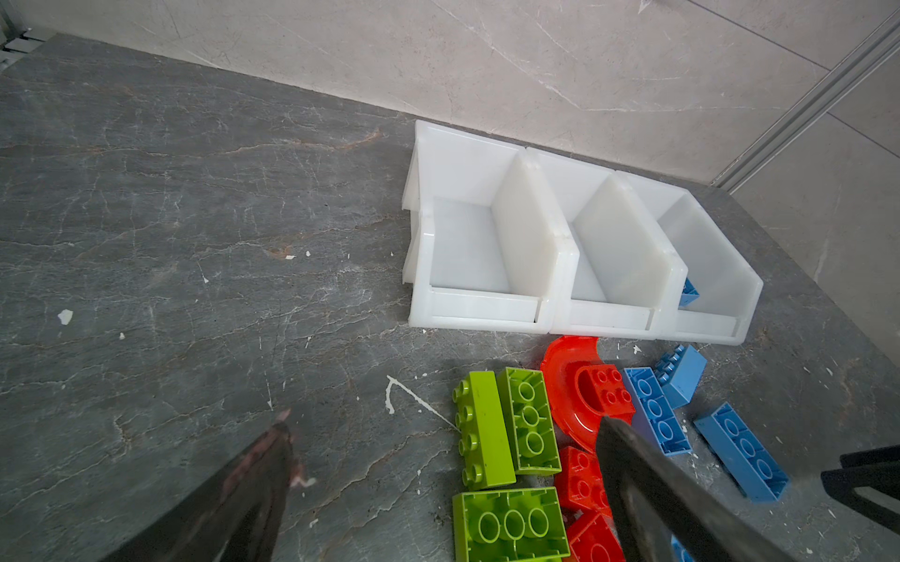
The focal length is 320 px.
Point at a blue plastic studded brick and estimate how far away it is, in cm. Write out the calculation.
Position in the image: (736, 446)
Endpoints: (726, 468), (759, 441)
Span in pixels = sqrt((759 - 726)^2 + (468 - 441)^2) = 43 px
Real span ≈ 3.9 cm
Depth = focal length * real span / span in pixels = 320 * 3.9 / 43 = 29.0 cm
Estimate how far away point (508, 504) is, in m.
0.188
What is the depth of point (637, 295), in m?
0.321
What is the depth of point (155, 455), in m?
0.170
